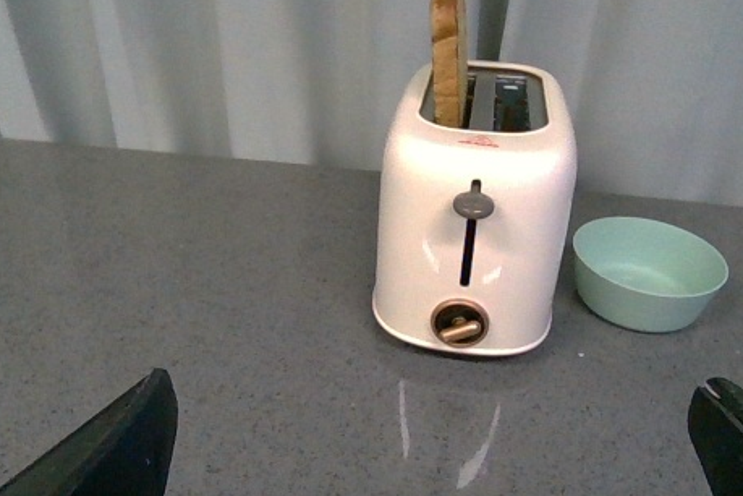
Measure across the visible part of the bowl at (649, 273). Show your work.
Real size ≈ 11.5 cm
Edges: (575, 273), (727, 273)
Apparent size = 727 - 575 = 152 px
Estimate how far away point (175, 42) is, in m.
0.73
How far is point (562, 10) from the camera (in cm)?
62.5
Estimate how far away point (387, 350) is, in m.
0.48
